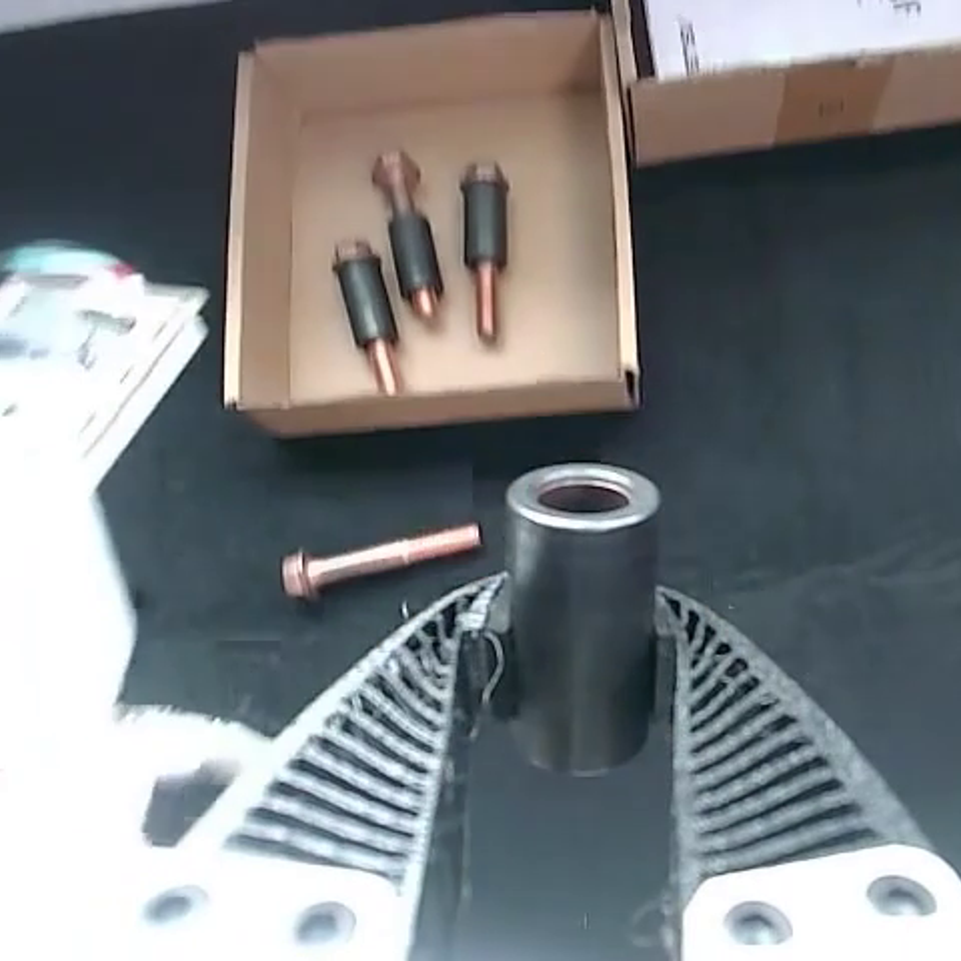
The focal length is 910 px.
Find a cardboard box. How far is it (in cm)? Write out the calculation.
Position in the image: (441, 407)
Edges: (228, 231), (629, 216)
Apparent span = √((629 - 228)² + (231 - 216)²) = 401 px
True span ≈ 16.0 cm
Depth = focal length × true span / apparent span = 910 × 16.0 / 401 = 36.3 cm
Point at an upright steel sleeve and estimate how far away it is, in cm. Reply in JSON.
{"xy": [579, 579], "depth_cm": 11.0}
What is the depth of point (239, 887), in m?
0.076
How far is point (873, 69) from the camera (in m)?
0.369
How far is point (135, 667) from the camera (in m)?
0.368
